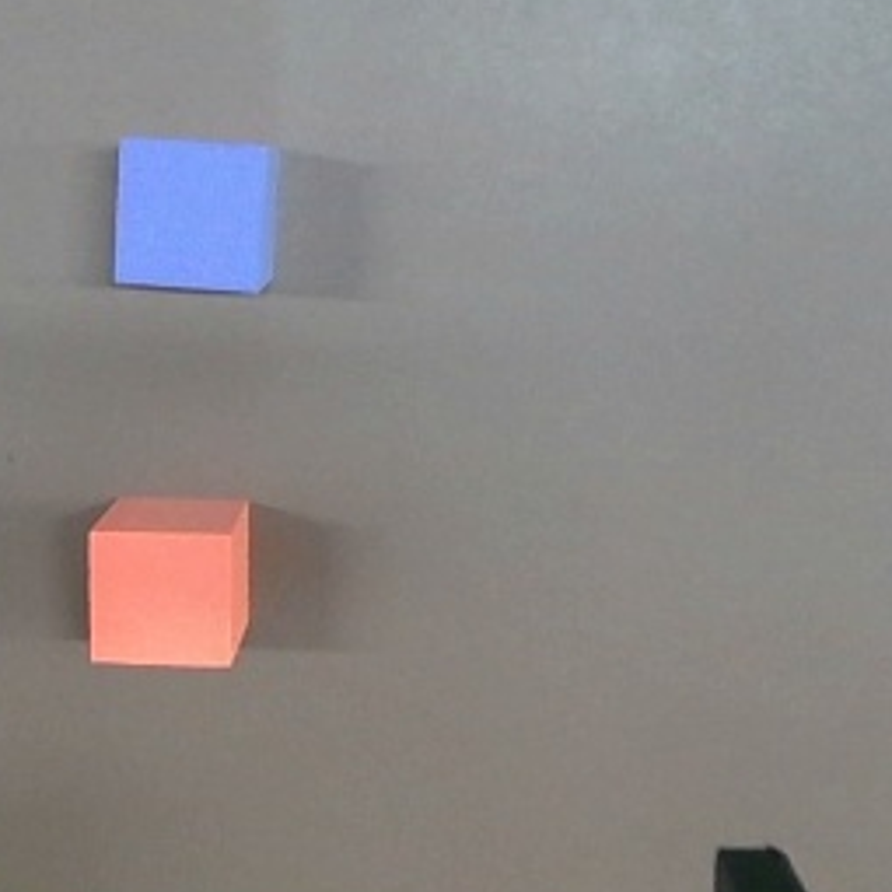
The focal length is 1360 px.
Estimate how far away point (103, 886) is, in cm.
67.4
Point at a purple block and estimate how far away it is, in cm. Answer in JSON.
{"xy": [194, 218], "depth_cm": 55.2}
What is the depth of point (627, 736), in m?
0.654
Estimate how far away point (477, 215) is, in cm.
61.1
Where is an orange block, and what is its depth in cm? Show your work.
Location: (166, 585)
Edges: (89, 584), (250, 584)
Size in the image = 250 - 89 = 161 px
True size ≈ 6.9 cm
Depth = focal length · true size / size in the image = 1360 · 6.9 / 161 = 58.3 cm
